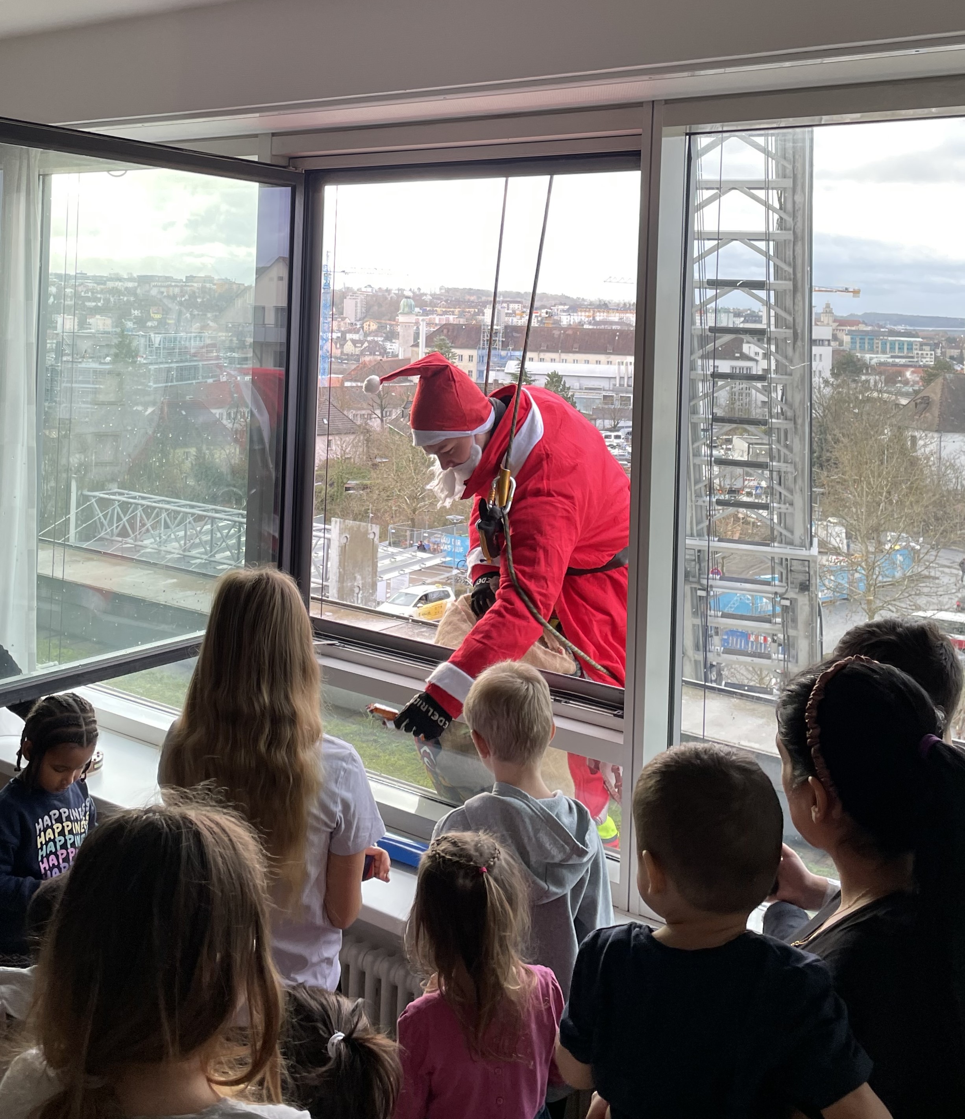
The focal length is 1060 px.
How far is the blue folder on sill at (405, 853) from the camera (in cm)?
248.4
